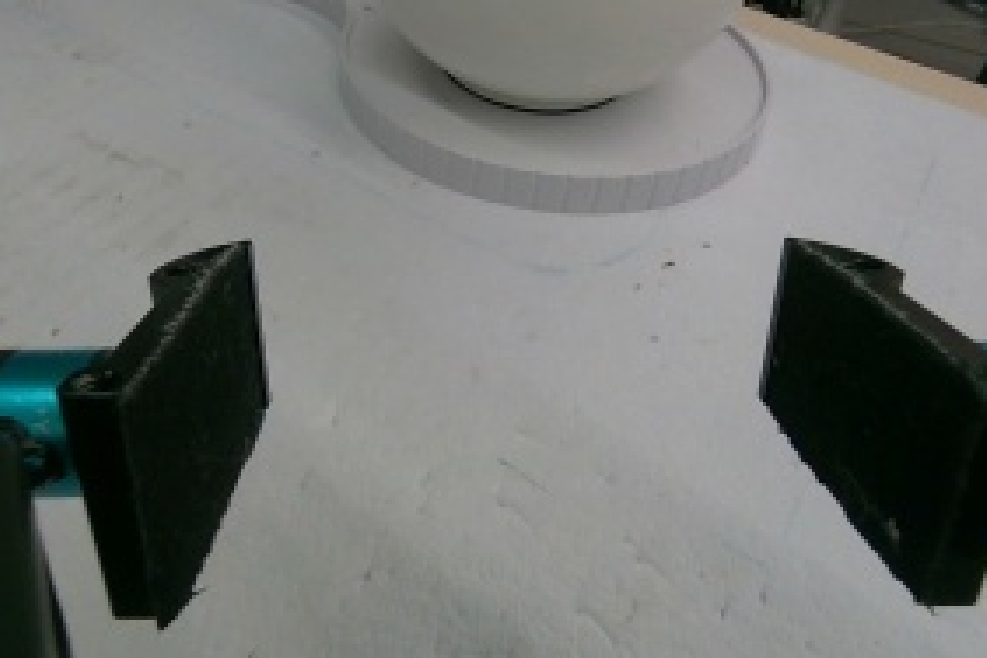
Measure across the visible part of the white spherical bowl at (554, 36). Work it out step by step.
Actual size ≈ 11.2 cm
Opposite edges: (384, 13), (737, 8)
Size in pixels = √((737 - 384)² + (13 - 8)²) = 353 px
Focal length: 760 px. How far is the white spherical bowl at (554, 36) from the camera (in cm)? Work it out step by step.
Depth = focal length · actual size / size in pixels = 760 · 11.2 / 353 = 24.1 cm
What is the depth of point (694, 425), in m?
0.197
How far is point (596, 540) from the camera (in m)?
0.174
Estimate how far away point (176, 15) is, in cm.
32.8
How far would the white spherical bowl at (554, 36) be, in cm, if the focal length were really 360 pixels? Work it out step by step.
Depth = focal length · actual size / size in pixels = 360 · 11.2 / 353 = 11.4 cm
